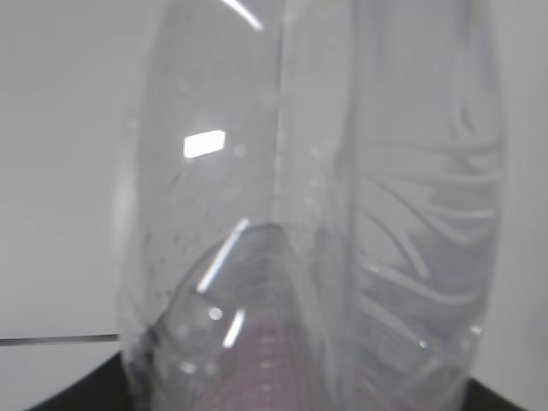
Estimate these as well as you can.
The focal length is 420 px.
<question>Is the surface at (540,220) at a shallower depth than the surface at (80,128)? Answer yes or no.</question>
<answer>Yes.</answer>
<question>Camera distance of the surface at (524,323), in inches?</question>
<answer>10.7 inches.</answer>
<question>Which of the surface at (510,339) or the surface at (58,284) is the shorter distance from the camera?</question>
<answer>The surface at (510,339).</answer>
<question>Depth of the surface at (77,156) from the viewer, in inches?</question>
<answer>15.4 inches.</answer>
<question>What distance separates the surface at (6,336) from the camera, in inches?</question>
<answer>14.9 inches.</answer>
<question>If you stretched a string from the surface at (524,323) straight to the surface at (80,128), how long would it be, in inches?</question>
<answer>15.2 inches.</answer>
<question>what is distance between the surface at (510,339) and the surface at (6,336)
Report lengths in inches.</question>
<answer>16.1 inches.</answer>
